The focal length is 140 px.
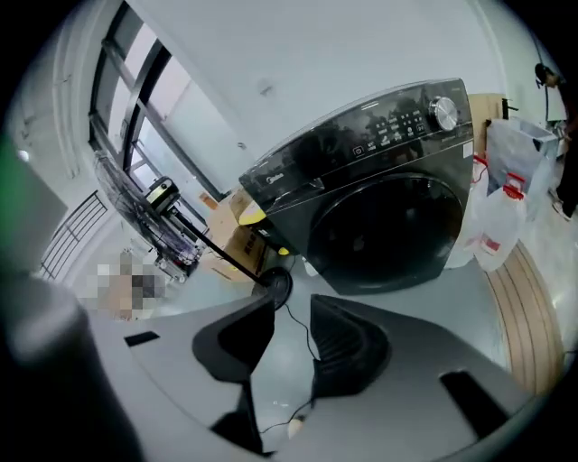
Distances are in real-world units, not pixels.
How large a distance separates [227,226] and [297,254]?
74.3 centimetres

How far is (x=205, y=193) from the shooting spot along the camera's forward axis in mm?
1371

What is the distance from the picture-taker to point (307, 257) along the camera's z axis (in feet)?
1.71

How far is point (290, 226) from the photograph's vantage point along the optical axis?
1.359 feet

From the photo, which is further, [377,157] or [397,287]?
[397,287]

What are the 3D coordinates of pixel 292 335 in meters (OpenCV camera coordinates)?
(0.004, 0.683, 0.765)

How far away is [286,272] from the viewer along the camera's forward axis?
113.4cm

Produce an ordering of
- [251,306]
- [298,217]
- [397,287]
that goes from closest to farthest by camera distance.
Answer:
[251,306]
[298,217]
[397,287]

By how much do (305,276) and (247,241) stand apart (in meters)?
0.65

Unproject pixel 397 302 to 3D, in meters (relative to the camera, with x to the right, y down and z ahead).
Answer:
(0.569, 0.385, 0.570)

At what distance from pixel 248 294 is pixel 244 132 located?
139.5 centimetres

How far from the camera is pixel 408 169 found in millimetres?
213

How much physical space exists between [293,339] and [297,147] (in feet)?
3.27

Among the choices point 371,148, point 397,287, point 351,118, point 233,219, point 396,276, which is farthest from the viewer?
point 233,219

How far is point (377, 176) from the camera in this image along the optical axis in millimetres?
245

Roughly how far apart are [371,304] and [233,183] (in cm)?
179.5

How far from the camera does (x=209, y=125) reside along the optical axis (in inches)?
42.71

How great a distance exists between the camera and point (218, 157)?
1.34m

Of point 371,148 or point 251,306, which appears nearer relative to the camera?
point 251,306

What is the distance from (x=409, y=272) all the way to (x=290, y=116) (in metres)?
1.10

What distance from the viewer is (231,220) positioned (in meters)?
1.26

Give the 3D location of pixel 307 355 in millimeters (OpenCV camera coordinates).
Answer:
(93, 727, 632)

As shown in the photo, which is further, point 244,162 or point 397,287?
point 244,162
